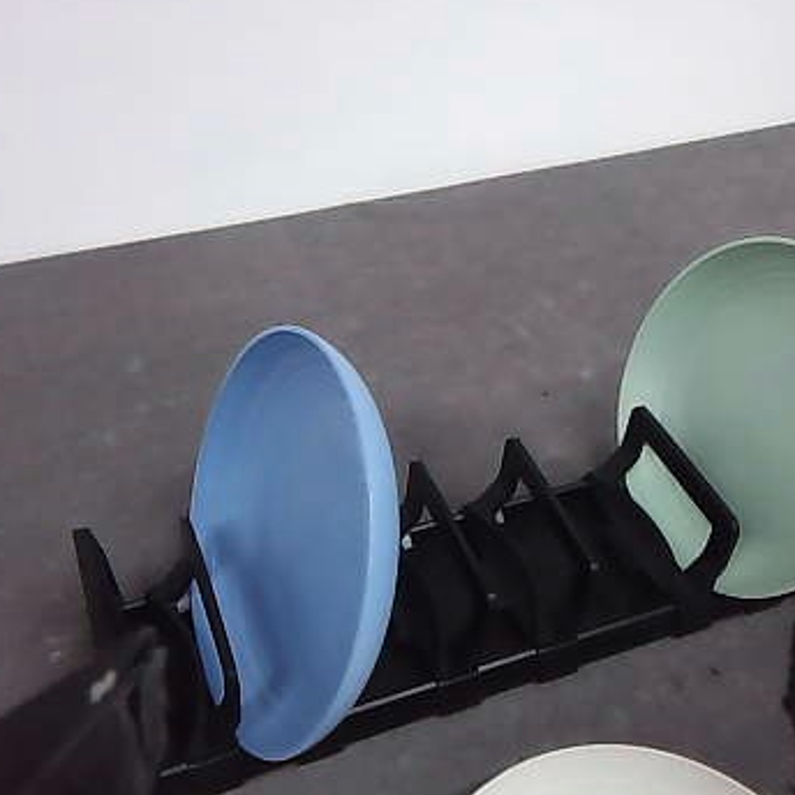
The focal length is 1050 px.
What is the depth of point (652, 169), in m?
1.002
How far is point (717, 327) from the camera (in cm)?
62.6
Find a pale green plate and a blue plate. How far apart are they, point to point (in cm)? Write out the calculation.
Pale green plate: at (763, 357), depth ~ 60.6 cm
Blue plate: at (296, 479), depth ~ 51.8 cm
Offset in the image plane ~ 26.3 cm
Depth offset = 60.6 - 51.8 = 8.8 cm
Straight-line distance = sqrt(offset in the image plane**2 + depth offset**2) = sqrt(26.3**2 + 8.8**2) = 27.7 cm
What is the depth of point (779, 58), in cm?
102.6
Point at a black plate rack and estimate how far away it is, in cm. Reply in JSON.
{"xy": [528, 583], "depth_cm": 57.8}
